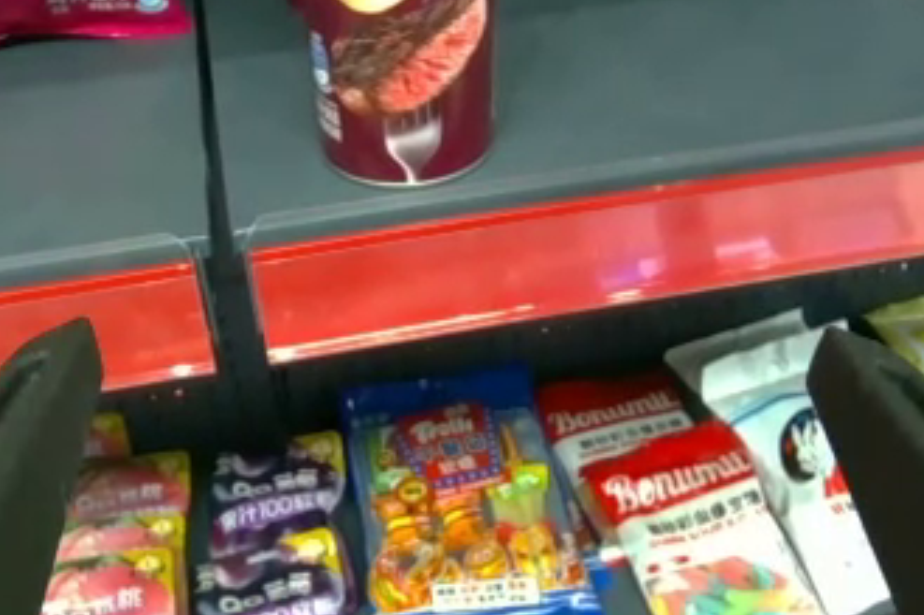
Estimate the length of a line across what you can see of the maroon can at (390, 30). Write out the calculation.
True span ~ 6.1 cm
Endpoints: (310, 30), (492, 30)
Span in pixels = 492 - 310 = 182 px
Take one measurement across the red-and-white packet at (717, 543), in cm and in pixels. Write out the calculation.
True span ~ 10.9 cm
Endpoints: (639, 578), (773, 519)
Span in pixels = sqrt((773 - 639)**2 + (578 - 519)**2) = 146 px
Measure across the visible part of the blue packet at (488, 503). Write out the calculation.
True span ~ 15.2 cm
Endpoints: (367, 520), (565, 493)
Span in pixels = sqrt((565 - 367)**2 + (520 - 493)**2) = 200 px
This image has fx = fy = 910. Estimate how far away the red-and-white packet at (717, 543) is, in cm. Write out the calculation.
Distance from the camera = focal length * true span / span in pixels = 910 * 10.9 / 146 = 67.9 cm
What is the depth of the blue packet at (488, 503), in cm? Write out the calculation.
Distance from the camera = focal length * true span / span in pixels = 910 * 15.2 / 200 = 69.2 cm
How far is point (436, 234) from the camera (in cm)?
31.2
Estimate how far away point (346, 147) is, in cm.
32.5
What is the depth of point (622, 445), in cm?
72.3
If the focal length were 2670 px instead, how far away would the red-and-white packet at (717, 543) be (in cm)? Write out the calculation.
Distance from the camera = focal length * true span / span in pixels = 2670 * 10.9 / 146 = 199.3 cm
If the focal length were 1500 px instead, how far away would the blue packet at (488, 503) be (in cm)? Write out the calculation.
Distance from the camera = focal length * true span / span in pixels = 1500 * 15.2 / 200 = 114.0 cm
